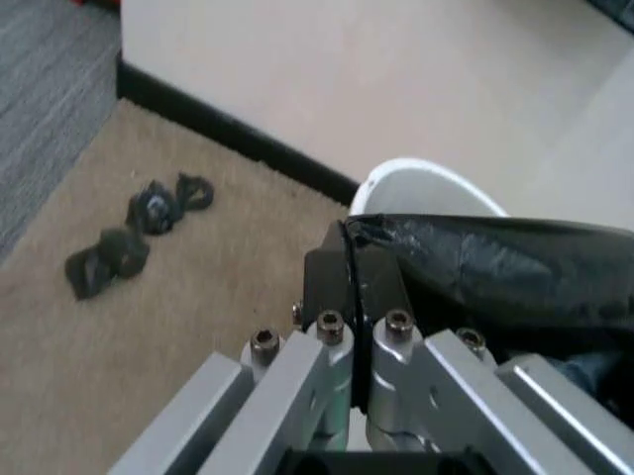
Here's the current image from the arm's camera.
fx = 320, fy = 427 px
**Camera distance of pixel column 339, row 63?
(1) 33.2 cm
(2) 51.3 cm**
2

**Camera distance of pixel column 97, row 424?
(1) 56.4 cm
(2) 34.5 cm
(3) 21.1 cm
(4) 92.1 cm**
2

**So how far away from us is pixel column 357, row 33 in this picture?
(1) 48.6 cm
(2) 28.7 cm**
1

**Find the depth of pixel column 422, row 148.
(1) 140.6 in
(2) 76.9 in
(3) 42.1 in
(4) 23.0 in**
4

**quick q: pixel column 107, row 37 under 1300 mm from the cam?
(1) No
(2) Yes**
2

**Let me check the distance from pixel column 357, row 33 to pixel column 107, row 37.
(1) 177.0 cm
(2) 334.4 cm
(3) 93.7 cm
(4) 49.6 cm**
4

